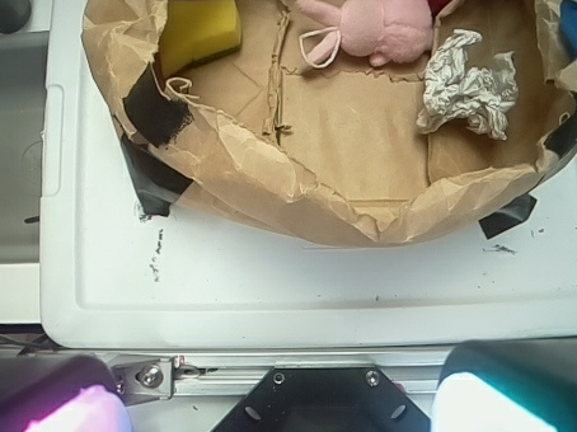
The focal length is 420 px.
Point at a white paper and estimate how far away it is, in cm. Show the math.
Location: (467, 84)
Opposite edges: (423, 78), (517, 94)
Size in the image = sqrt((517 - 423)**2 + (94 - 78)**2) = 95 px
Physical size ~ 5.7 cm
Depth = focal length * physical size / size in the image = 420 * 5.7 / 95 = 25.2 cm
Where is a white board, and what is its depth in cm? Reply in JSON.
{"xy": [324, 291], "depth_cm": 28.1}
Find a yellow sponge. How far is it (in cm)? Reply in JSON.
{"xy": [200, 31], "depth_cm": 27.0}
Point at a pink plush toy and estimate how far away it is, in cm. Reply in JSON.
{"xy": [369, 24], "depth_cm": 26.2}
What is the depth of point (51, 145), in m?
0.301
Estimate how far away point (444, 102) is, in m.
0.240
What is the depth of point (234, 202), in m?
0.190
